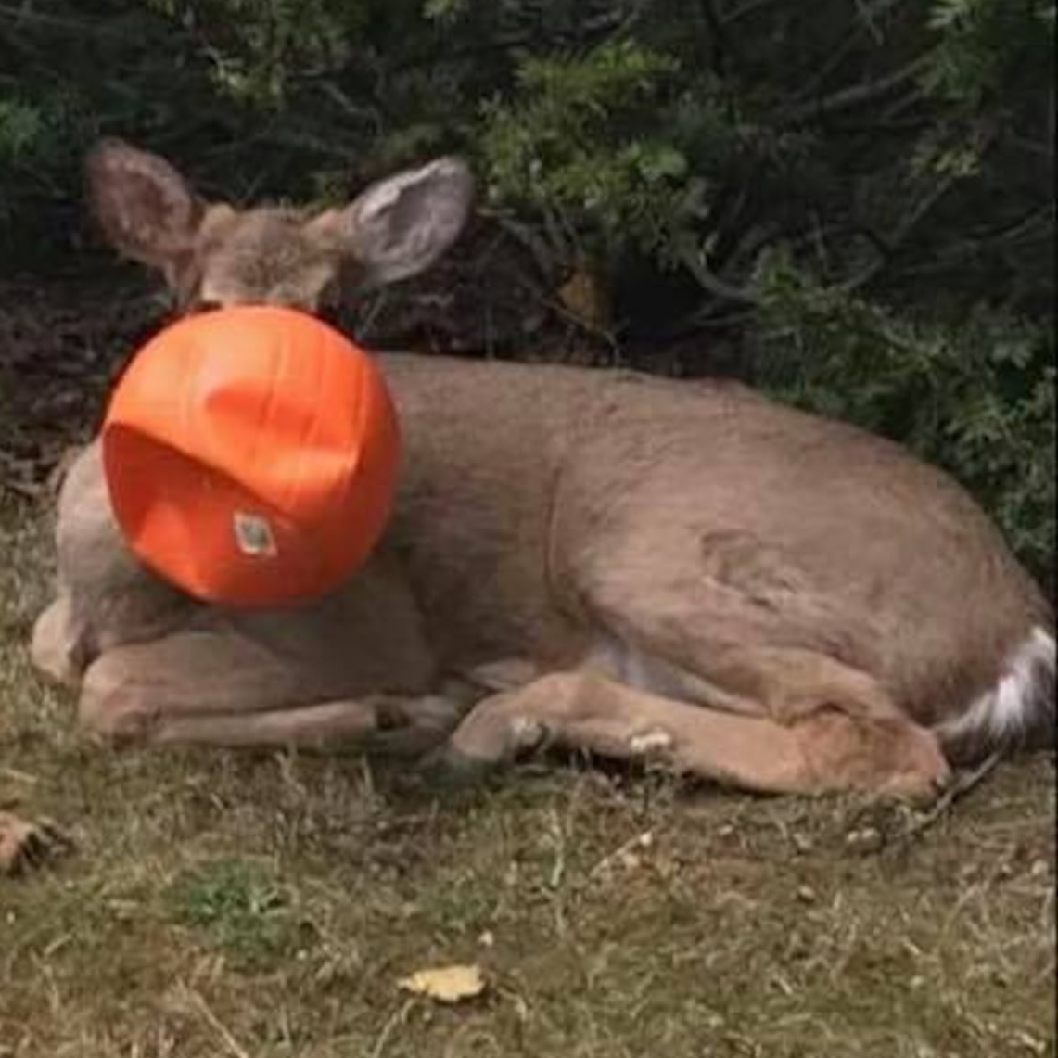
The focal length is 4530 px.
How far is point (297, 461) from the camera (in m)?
3.277
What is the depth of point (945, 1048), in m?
2.274
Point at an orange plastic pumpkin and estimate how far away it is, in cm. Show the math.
Location: (252, 455)
Endpoints: (210, 310), (295, 603)
Size in pixels = sqrt((295 - 210)^2 + (603 - 310)^2) = 305 px
Physical size: about 22.0 cm
Distance from the camera = focal length * physical size / size in pixels = 4530 * 22.0 / 305 = 326.8 cm
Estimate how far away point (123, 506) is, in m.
3.306
